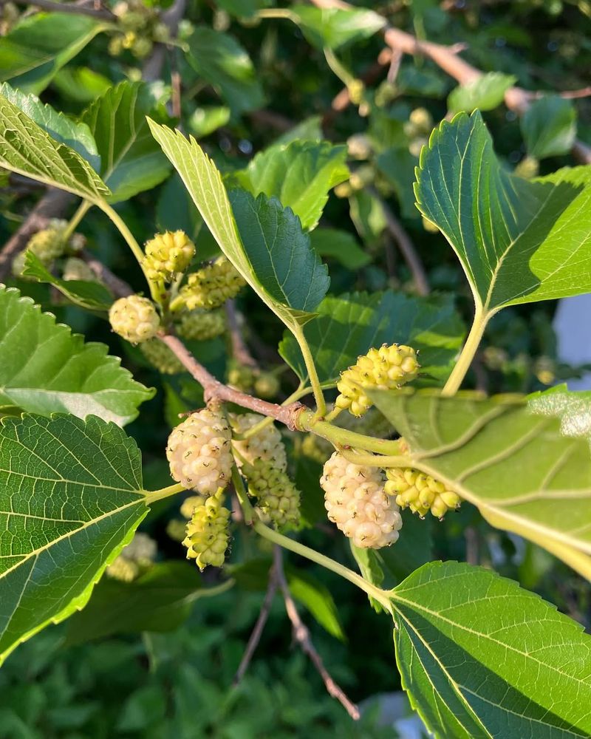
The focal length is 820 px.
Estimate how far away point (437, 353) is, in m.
0.207
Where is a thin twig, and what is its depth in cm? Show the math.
Location: (307, 641)
Edges: (273, 547), (356, 720)
Size in pixels = sqrt((356 - 273)**2 + (720 - 547)**2) = 192 px
Physical size ~ 5.8 cm
Distance from the camera = focal length * physical size / size in pixels = 820 * 5.8 / 192 = 24.8 cm
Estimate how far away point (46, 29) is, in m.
0.258
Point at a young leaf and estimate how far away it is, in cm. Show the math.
Location: (228, 230)
Edges: (150, 120), (308, 318)
Size in pixels = sqrt((308 - 150)**2 + (318 - 120)**2) = 253 px
Physical size ~ 4.8 cm
Distance from the camera = focal length * physical size / size in pixels = 820 * 4.8 / 253 = 15.6 cm
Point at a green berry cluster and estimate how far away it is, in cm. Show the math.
Location: (376, 375)
Edges: (335, 403), (414, 350)
Size in pixels = sqrt((414 - 335)**2 + (403 - 350)**2) = 95 px
Physical size ~ 1.8 cm
Distance from the camera = focal length * physical size / size in pixels = 820 * 1.8 / 95 = 15.5 cm
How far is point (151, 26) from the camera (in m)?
0.290
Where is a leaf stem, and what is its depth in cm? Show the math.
Location: (323, 562)
Edges: (254, 524), (390, 604)
Size in pixels = sqrt((390 - 254)**2 + (604 - 524)**2) = 158 px
Physical size ~ 3.3 cm
Distance from the camera = focal length * physical size / size in pixels = 820 * 3.3 / 158 = 17.1 cm
